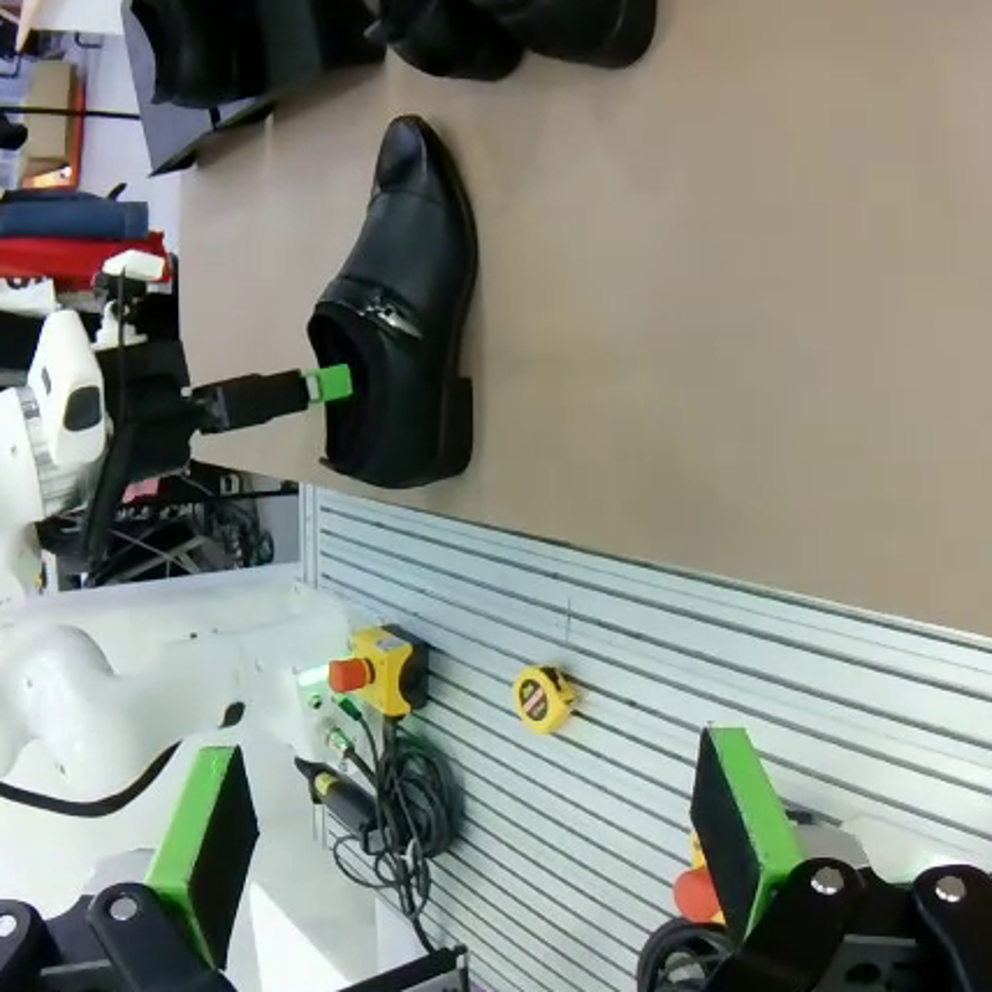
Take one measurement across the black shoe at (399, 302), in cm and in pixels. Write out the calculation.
True size ≈ 10.2 cm
Edge pixels: (321, 300), (467, 304)
Apparent size = √((467 − 321)² + (304 − 300)²) = 146 px
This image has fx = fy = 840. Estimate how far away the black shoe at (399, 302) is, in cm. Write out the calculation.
Distance = focal length × true size / apparent size = 840 × 10.2 / 146 = 58.7 cm
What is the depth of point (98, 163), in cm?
523.2
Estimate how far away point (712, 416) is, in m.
0.436
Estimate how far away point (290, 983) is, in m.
1.113
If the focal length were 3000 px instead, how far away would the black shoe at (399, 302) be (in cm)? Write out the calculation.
Distance = focal length × true size / apparent size = 3000 × 10.2 / 146 = 209.6 cm
